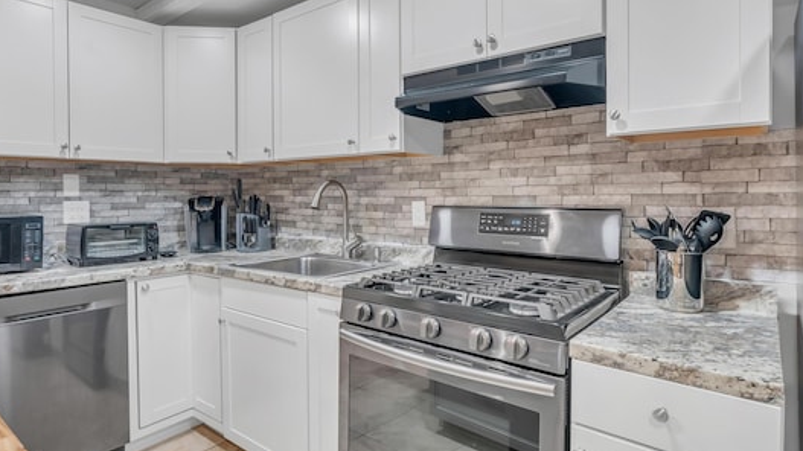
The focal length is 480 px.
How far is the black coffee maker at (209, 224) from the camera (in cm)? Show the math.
Edges: (206, 195), (206, 252)
True size ≈ 35.6 cm
Apparent size = 252 - 195 = 57 px
Depth = focal length * true size / apparent size = 480 * 35.6 / 57 = 299.8 cm
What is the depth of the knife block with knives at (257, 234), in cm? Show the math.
Edges: (254, 213), (254, 251)
True size ≈ 23.4 cm
Apparent size = 251 - 213 = 38 px
Depth = focal length * true size / apparent size = 480 * 23.4 / 38 = 295.6 cm
